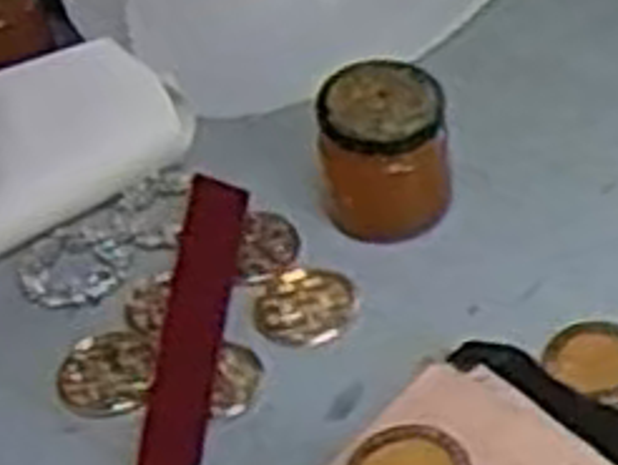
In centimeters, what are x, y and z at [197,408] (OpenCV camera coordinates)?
(-4.9, 7.7, 69.6)

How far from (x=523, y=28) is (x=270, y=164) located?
0.155 metres

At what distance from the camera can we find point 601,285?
0.702m

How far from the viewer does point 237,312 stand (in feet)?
2.389

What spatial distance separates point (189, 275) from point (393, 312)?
0.103 metres

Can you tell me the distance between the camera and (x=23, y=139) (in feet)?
2.669

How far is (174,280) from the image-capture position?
74.5 centimetres

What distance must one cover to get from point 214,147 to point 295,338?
167mm

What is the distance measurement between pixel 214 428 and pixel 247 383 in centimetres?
2.5

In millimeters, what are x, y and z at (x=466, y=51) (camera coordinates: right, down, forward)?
(85, -98, 845)

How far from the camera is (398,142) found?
2.323 ft

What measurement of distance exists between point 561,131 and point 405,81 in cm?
9.5

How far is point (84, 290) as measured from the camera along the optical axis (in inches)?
29.63

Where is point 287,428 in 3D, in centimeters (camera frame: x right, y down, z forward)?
(-0.9, 8.3, 67.4)

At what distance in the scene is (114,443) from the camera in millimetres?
684

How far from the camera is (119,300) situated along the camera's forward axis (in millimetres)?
745

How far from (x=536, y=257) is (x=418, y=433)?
149 millimetres

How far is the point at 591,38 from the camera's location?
81.9 cm
